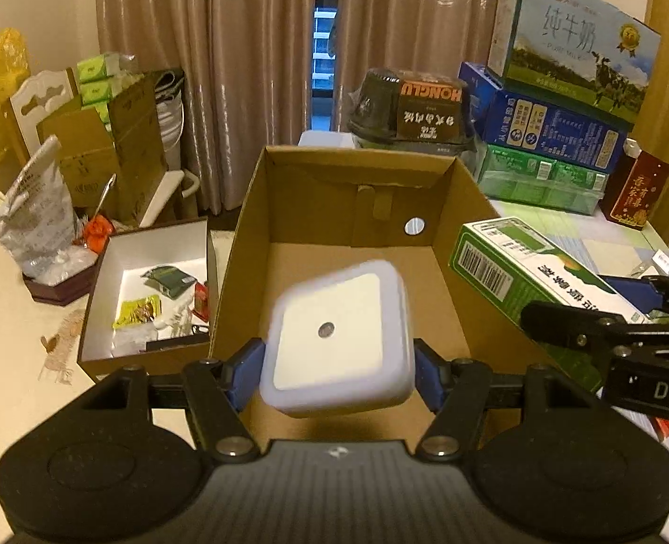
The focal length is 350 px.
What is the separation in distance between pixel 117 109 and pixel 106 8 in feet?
2.998

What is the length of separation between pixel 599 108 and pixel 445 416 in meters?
0.599

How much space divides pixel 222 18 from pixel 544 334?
5.022ft

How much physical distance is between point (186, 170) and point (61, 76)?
76.3cm

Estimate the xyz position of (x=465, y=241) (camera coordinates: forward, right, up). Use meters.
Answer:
(0.186, 0.073, 0.017)

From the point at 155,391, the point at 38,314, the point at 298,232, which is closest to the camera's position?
the point at 155,391

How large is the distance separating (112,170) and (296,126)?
886 millimetres

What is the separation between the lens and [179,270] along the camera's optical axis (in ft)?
2.456

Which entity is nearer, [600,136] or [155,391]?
[155,391]

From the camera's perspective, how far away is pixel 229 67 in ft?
4.146

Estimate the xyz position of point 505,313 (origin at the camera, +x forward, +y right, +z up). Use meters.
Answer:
(0.166, 0.088, -0.022)

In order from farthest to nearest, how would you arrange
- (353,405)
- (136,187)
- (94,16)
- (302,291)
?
(94,16)
(136,187)
(302,291)
(353,405)

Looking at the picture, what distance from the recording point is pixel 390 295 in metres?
0.135

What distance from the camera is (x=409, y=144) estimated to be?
0.484 metres

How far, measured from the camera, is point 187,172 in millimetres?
1464

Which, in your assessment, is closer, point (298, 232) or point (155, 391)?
point (155, 391)

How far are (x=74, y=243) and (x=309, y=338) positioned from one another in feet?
2.992

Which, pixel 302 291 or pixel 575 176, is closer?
pixel 302 291

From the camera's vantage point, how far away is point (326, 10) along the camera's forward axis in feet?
3.837

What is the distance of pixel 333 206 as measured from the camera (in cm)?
39.1

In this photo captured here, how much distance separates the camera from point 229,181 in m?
1.619

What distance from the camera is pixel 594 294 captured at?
14.2cm

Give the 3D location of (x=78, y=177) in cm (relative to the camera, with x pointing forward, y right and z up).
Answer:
(78.4, -73.3, 26.4)
